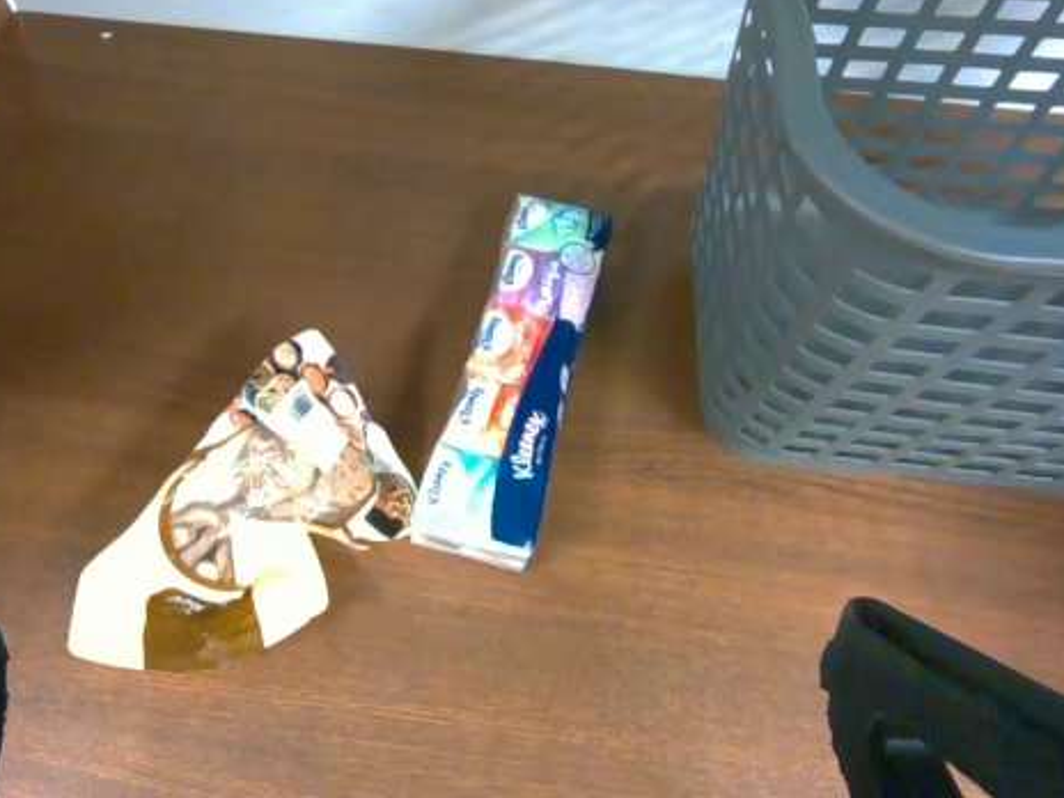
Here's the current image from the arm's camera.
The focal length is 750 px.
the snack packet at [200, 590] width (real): 4.6 in
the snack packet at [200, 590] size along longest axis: 7.5 in
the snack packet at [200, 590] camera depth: 16.7 in
